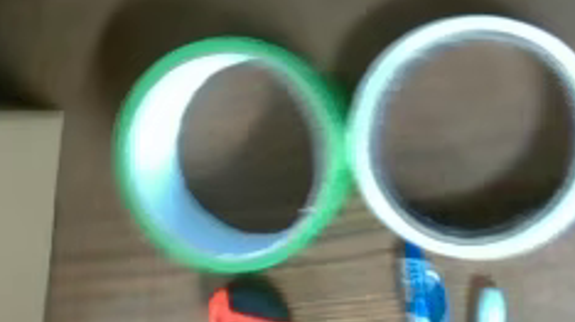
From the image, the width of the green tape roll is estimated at 9.0cm.
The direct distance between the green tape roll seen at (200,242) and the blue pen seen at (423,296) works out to 9.5cm.
